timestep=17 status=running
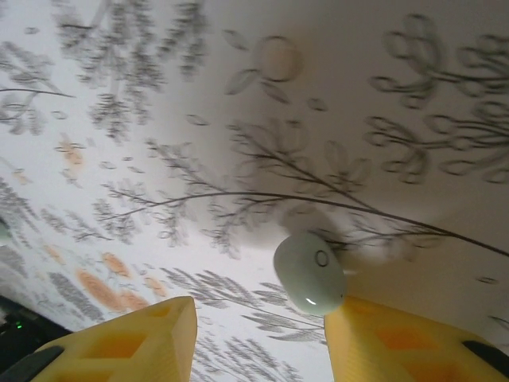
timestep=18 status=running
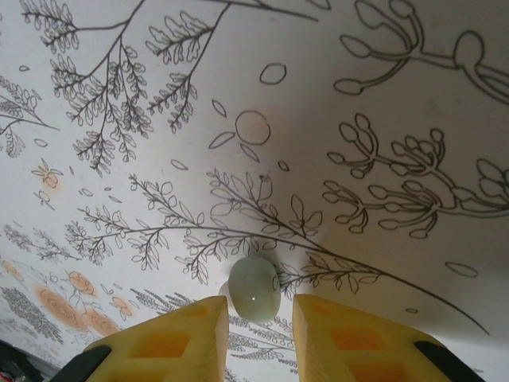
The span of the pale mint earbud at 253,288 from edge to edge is 1.6 cm.
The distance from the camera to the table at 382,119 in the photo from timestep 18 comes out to 6.2 cm.
